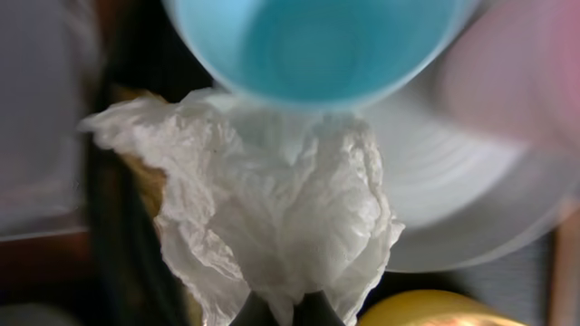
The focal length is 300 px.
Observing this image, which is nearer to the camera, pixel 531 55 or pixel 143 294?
pixel 531 55

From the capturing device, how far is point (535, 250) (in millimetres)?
171

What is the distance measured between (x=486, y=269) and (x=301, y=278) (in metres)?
0.154

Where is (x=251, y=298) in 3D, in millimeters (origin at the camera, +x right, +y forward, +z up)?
(-9, 64, -30)

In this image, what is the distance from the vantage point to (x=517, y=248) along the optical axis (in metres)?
0.171

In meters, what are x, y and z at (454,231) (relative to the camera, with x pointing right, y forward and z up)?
(0.093, 0.166, -0.038)

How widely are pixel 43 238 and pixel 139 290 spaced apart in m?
0.076

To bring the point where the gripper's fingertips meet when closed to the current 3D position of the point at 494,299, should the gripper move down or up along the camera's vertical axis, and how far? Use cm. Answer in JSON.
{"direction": "down", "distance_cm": 4.7}

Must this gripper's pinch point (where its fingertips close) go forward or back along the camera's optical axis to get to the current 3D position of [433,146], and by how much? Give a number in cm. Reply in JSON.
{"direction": "forward", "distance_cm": 7.7}

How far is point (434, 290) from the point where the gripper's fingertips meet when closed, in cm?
11.7

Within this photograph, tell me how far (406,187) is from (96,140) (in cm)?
18.7

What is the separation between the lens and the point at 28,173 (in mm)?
182

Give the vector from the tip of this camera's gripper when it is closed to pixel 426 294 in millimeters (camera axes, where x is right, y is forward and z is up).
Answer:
(75, 64, -38)

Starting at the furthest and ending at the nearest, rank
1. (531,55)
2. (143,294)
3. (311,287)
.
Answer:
1. (143,294)
2. (531,55)
3. (311,287)

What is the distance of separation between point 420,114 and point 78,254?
233mm

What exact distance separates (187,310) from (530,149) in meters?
0.224

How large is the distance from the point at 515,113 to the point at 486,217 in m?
0.061

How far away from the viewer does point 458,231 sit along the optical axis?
165 mm

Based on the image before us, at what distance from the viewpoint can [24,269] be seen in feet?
0.630

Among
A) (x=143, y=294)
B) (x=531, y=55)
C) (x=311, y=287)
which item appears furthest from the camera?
(x=143, y=294)

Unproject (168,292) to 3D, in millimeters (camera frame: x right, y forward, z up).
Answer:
(-77, 183, -80)

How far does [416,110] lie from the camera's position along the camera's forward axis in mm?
172

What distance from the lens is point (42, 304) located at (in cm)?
19.0

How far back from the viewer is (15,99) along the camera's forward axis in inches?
7.04

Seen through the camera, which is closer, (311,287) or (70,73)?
(311,287)

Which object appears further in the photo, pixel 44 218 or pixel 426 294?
pixel 44 218

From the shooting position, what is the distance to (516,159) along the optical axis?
16.6 cm
